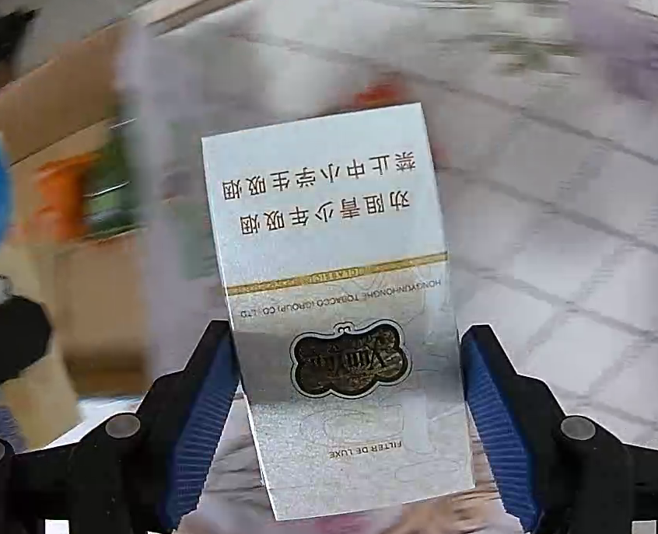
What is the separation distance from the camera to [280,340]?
12.5 cm

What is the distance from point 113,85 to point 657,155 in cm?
44.9

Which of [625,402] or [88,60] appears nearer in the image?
[625,402]

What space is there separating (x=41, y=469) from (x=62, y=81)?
38.1 cm

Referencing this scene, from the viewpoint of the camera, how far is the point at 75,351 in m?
0.437

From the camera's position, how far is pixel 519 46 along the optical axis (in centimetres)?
31.4

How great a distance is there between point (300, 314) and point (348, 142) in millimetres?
45

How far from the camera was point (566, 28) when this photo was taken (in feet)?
0.986

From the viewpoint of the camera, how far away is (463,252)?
33.1cm

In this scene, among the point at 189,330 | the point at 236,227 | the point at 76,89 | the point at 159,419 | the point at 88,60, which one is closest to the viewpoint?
the point at 159,419

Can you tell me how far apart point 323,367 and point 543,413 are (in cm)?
5.9

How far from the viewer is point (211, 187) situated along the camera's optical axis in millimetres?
122

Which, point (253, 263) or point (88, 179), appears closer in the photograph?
point (253, 263)

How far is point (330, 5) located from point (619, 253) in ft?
0.992

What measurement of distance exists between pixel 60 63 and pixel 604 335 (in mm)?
467

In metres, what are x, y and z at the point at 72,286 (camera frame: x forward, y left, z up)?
(0.440, 0.260, -0.026)

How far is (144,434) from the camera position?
3.11 inches

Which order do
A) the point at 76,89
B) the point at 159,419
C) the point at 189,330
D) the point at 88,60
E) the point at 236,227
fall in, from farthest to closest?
the point at 76,89 → the point at 88,60 → the point at 189,330 → the point at 236,227 → the point at 159,419

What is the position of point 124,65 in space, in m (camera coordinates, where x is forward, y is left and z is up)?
(0.275, 0.136, 0.128)

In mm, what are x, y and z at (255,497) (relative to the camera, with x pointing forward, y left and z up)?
(386, 65, -205)

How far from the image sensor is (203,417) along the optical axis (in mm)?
96

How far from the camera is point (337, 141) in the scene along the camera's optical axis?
118 millimetres

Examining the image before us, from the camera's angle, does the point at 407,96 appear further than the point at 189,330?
Yes
